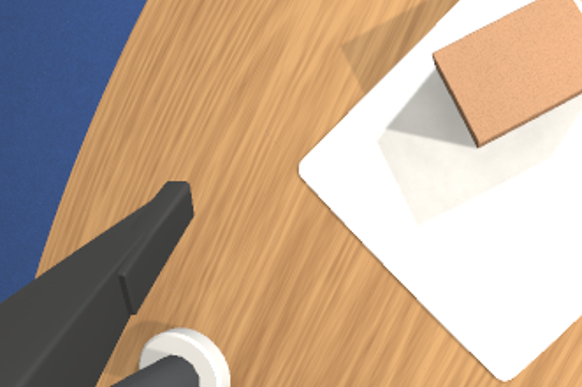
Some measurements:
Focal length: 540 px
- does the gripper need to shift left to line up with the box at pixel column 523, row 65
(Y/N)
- N
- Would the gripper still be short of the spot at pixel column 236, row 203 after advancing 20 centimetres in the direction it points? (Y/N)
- Y
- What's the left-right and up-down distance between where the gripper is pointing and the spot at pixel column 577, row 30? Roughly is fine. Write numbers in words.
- Fifteen centimetres right and zero centimetres up
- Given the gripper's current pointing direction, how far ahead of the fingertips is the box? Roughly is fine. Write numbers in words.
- Twenty-seven centimetres
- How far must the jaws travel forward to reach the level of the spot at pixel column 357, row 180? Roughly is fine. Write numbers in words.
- Thirty-one centimetres
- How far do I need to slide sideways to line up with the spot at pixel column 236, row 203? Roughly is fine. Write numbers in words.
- Twelve centimetres left
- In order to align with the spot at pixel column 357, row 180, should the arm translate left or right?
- Left
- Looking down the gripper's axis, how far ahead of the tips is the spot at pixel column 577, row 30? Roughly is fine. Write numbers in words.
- Twenty-eight centimetres
